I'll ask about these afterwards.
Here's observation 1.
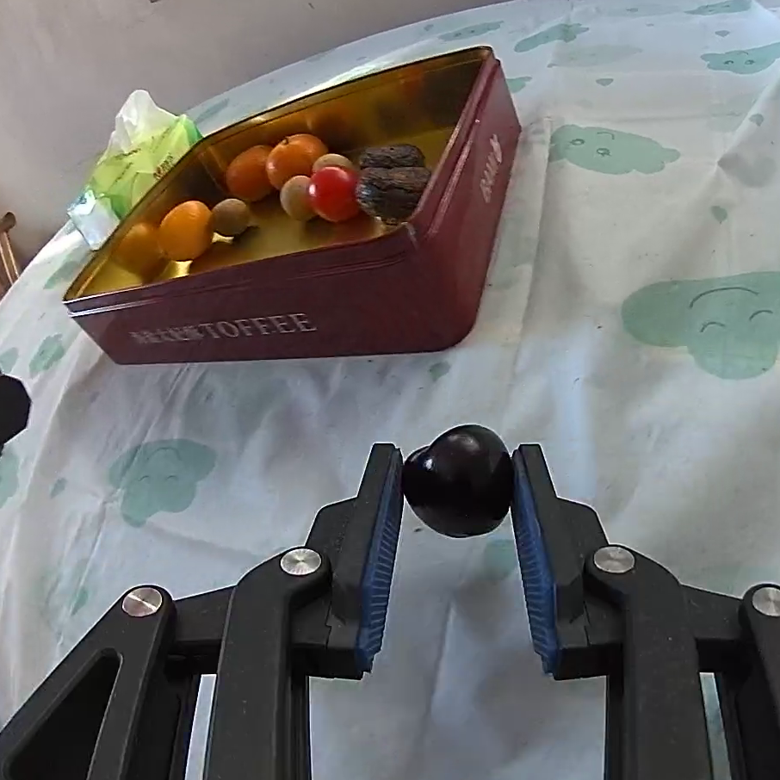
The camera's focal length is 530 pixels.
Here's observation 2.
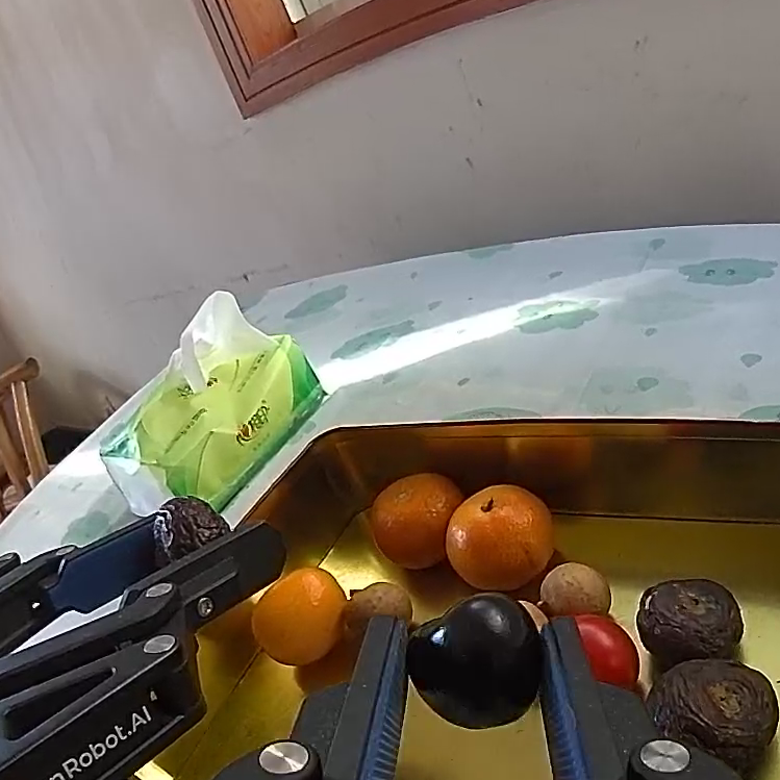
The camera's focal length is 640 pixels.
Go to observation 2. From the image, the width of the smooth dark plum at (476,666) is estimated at 2.5 centimeters.
